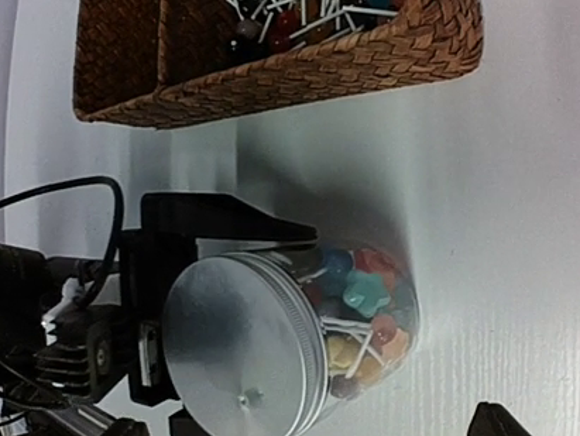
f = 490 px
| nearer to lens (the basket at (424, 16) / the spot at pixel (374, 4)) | The basket at (424, 16) |
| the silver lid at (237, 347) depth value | 19 centimetres |
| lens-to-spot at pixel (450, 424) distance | 23 centimetres |
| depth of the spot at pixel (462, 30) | 19 centimetres |
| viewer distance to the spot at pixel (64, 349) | 17 centimetres |
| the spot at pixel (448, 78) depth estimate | 22 centimetres |
